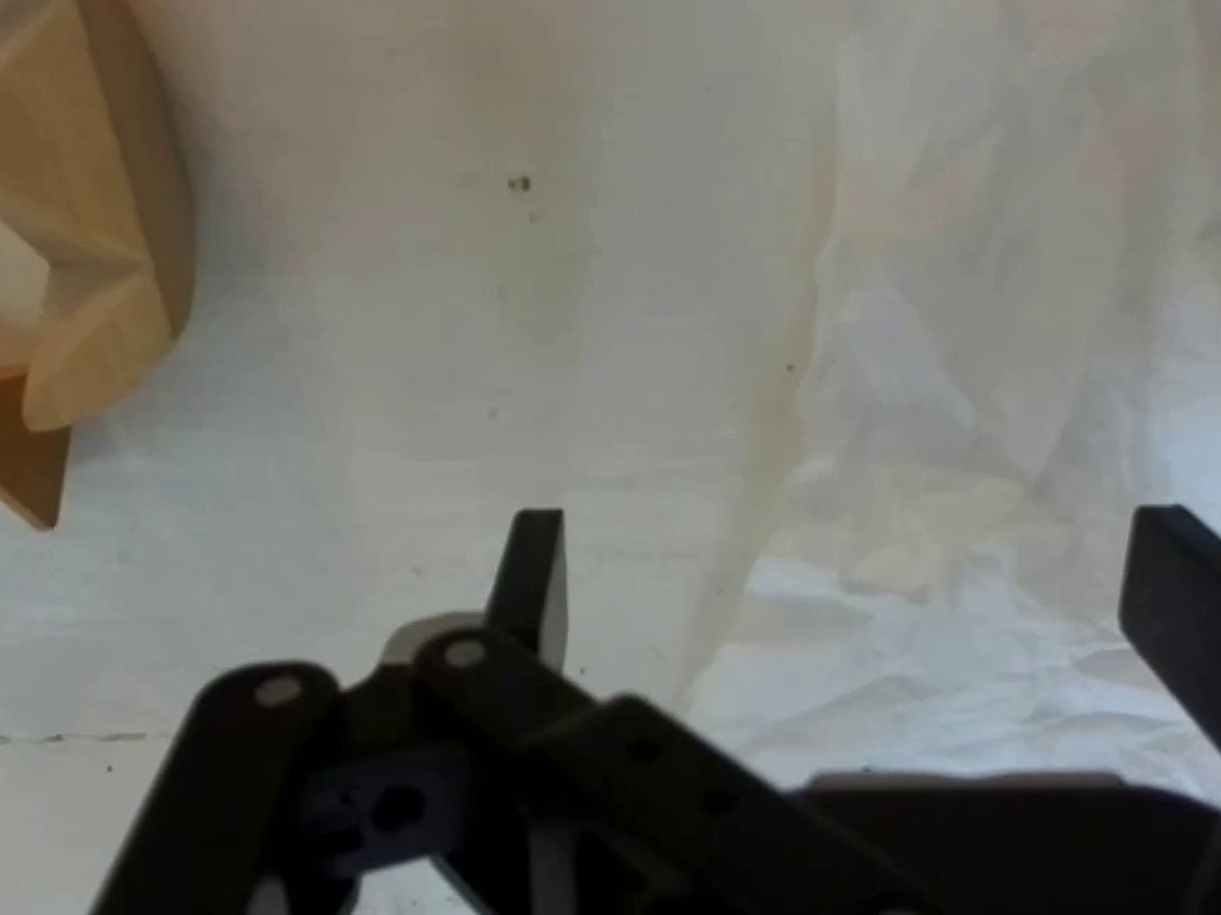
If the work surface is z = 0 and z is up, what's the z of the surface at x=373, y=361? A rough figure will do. It's 0 mm up.
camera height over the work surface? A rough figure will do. It's 166 mm up.
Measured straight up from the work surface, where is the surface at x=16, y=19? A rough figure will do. Its height is 19 mm.
